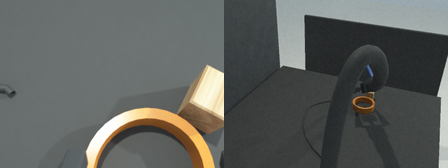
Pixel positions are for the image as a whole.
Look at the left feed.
How far ahead of the fingertips is the block at x=211, y=100, measured along the gripper's pointing direction?
1: 11 inches 2: 2 inches 3: 7 inches 4: 4 inches
2: 2 inches
